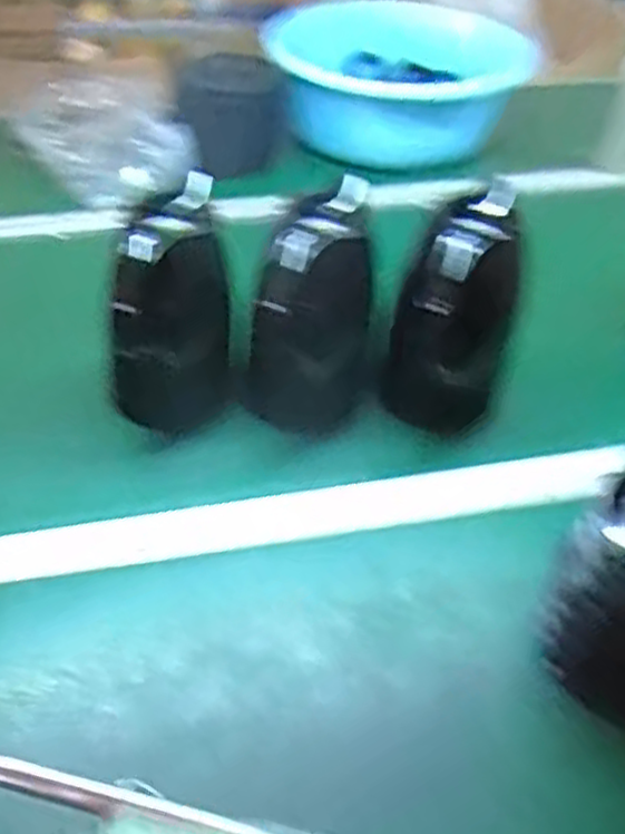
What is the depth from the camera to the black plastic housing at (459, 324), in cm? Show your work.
Edges: (493, 179), (430, 434)
True span parallel to the image plane: about 24.3 cm
Span in the image = sqrt((493 - 430)^2 + (434 - 179)^2) = 263 px
Focal length: about 850 px
Depth = focal length * true span / span in the image = 850 * 24.3 / 263 = 78.5 cm
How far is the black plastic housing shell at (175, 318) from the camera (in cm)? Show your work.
Edges: (187, 176), (187, 435)
True span parallel to the image plane: about 24.3 cm
Span in the image = 435 - 176 = 259 px
Depth = focal length * true span / span in the image = 850 * 24.3 / 259 = 79.7 cm
